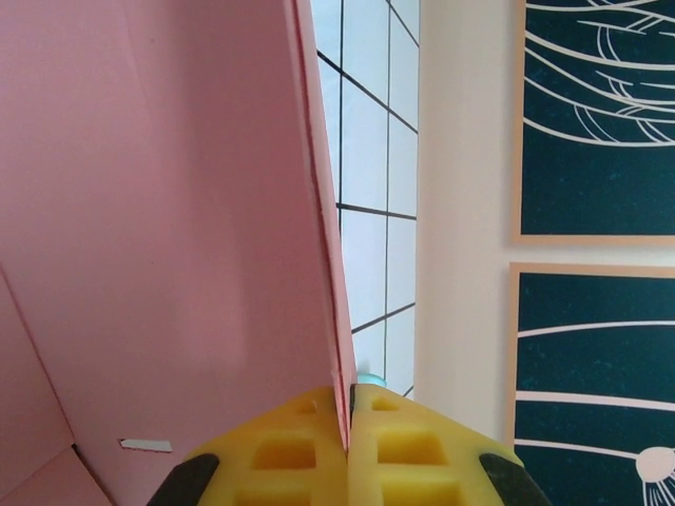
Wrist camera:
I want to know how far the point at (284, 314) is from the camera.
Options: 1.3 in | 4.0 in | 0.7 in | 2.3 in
4.0 in
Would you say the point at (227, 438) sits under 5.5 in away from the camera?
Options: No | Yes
Yes
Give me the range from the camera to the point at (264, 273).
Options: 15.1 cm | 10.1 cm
10.1 cm
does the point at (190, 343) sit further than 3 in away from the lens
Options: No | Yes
Yes
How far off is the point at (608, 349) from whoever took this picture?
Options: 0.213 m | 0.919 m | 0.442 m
0.442 m
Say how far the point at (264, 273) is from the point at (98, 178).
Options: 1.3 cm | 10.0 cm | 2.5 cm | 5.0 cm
5.0 cm
